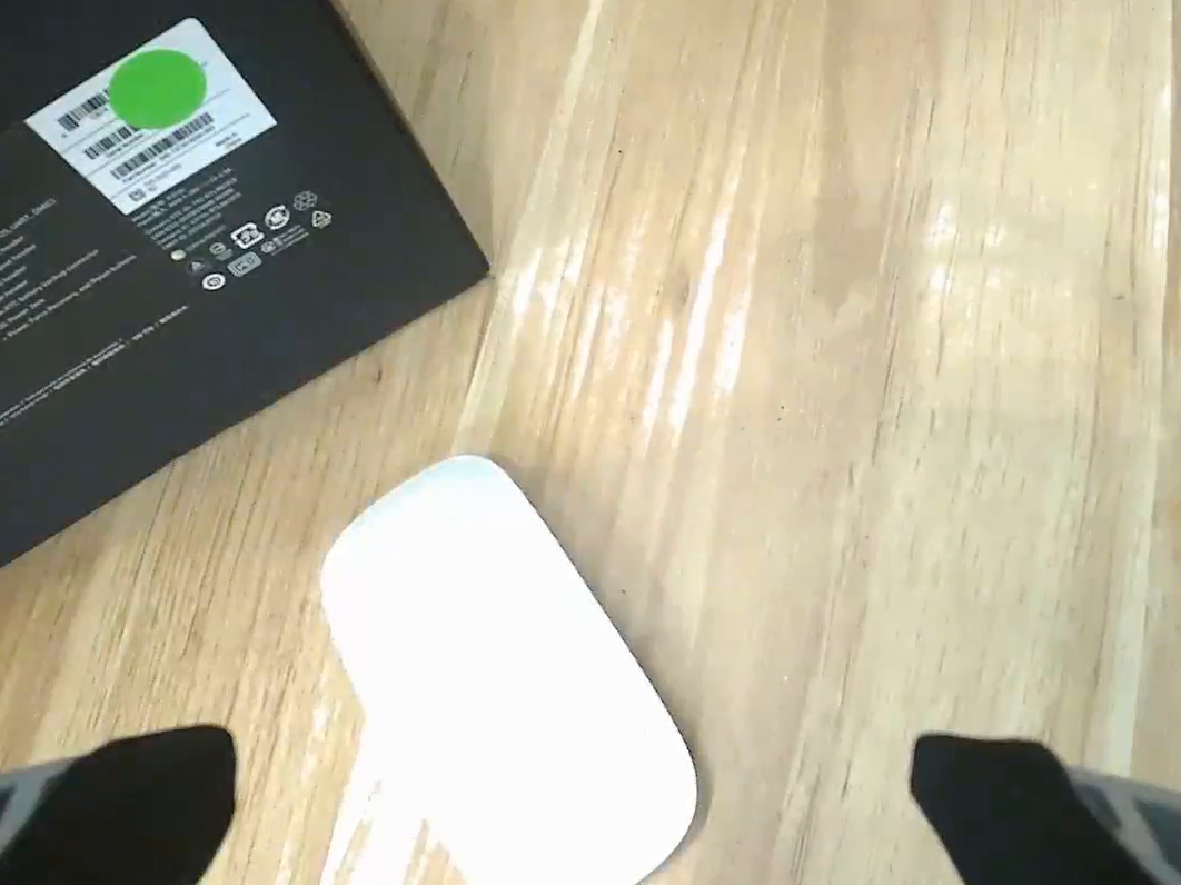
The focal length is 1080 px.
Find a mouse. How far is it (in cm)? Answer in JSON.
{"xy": [516, 714], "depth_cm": 24.7}
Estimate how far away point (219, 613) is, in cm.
28.5
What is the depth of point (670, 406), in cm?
27.4
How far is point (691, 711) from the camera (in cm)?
24.3
